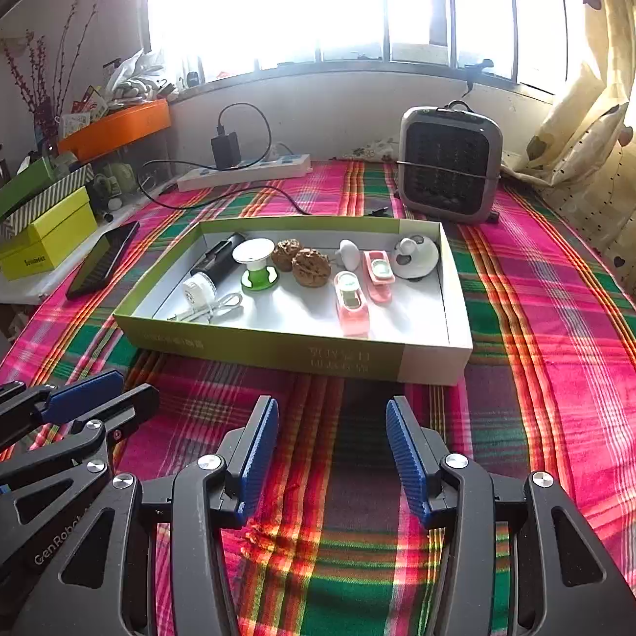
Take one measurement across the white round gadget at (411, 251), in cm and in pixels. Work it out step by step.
Physical size ~ 3.5 cm
Edge pixels: (406, 237), (422, 277)
Size in the image = sqrt((422 - 406)**2 + (277 - 237)**2) = 43 px
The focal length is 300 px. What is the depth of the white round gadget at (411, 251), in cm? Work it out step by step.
Distance = focal length * physical size / size in the image = 300 * 3.5 / 43 = 24.4 cm
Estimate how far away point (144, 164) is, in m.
0.513
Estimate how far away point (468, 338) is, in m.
0.149
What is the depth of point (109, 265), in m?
0.293
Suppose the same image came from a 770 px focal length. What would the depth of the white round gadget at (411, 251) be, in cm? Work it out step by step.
Distance = focal length * physical size / size in the image = 770 * 3.5 / 43 = 62.7 cm
